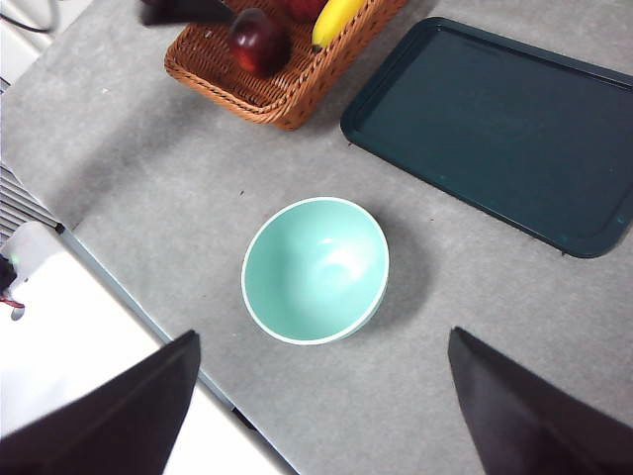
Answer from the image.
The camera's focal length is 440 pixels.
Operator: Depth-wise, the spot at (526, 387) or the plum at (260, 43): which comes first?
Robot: the spot at (526, 387)
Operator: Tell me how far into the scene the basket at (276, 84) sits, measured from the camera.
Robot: 500 mm
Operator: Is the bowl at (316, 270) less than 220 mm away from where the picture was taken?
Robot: no
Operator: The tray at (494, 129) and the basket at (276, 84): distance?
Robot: 240 mm
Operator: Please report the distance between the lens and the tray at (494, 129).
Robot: 397 mm
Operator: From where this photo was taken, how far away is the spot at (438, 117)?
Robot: 420 mm
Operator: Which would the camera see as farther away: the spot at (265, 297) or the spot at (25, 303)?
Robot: the spot at (25, 303)
